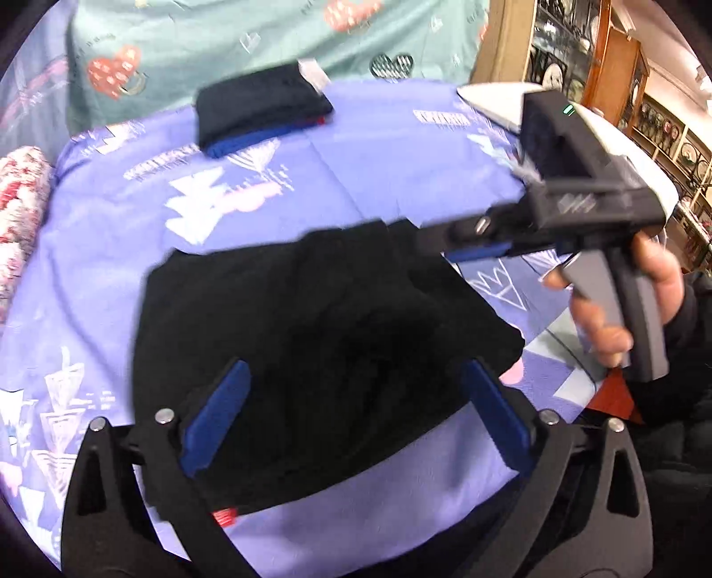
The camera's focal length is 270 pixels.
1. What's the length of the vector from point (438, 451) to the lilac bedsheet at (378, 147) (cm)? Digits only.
45.0
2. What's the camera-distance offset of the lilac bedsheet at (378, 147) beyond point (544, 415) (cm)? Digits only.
37.0
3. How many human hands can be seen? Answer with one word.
One
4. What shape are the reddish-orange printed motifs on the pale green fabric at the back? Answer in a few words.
Heart-shaped
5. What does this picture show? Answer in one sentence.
A hand holds a black and grey gripper device over a purple patterned sheet with dark folded cloth on it, while another gripper's jaws reach in from the bottom edge.
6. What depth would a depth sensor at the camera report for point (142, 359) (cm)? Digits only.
17.7
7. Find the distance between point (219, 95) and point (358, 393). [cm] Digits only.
49.0
